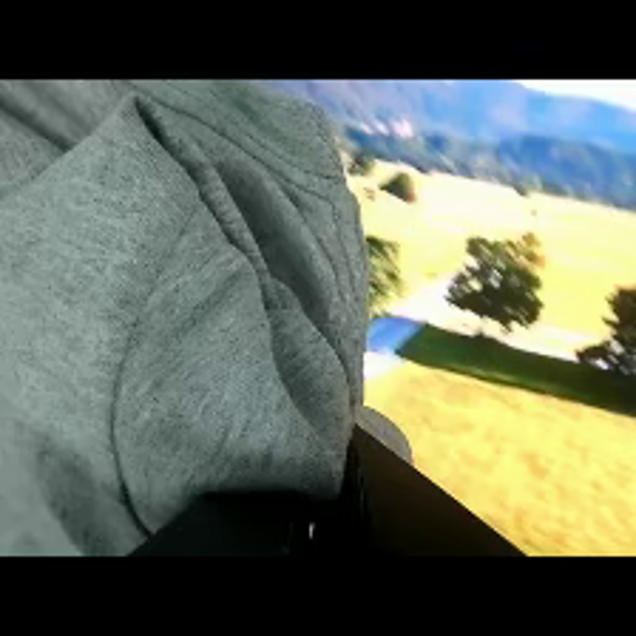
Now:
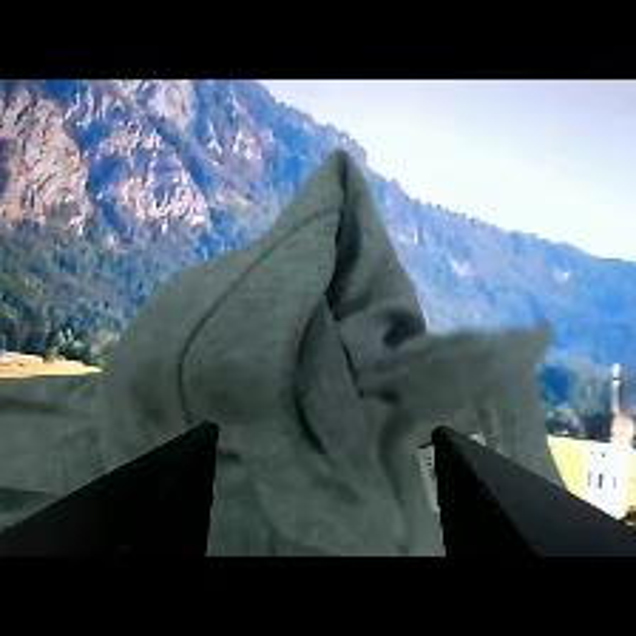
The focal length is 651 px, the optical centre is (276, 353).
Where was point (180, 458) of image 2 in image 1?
on the gripper
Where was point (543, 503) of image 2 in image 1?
on the gripper
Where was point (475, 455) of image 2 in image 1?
on the gripper
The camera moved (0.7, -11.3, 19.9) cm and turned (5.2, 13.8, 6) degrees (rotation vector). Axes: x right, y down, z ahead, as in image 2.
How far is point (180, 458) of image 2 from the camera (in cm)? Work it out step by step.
Match in image 1: it moves with the camera, so can't triangulate
Depth by eye ≈ 14.7 cm
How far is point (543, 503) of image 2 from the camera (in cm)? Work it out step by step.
Match in image 1: it moves with the camera, so can't triangulate
Depth by eye ≈ 12.3 cm
